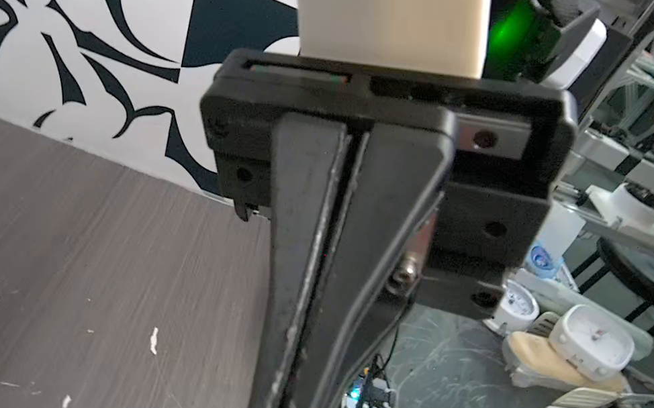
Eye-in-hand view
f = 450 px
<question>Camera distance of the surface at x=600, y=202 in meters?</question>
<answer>1.262 m</answer>
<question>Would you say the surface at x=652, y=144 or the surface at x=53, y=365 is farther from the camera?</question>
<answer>The surface at x=652, y=144</answer>
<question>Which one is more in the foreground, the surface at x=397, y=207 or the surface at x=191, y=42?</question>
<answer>The surface at x=397, y=207</answer>
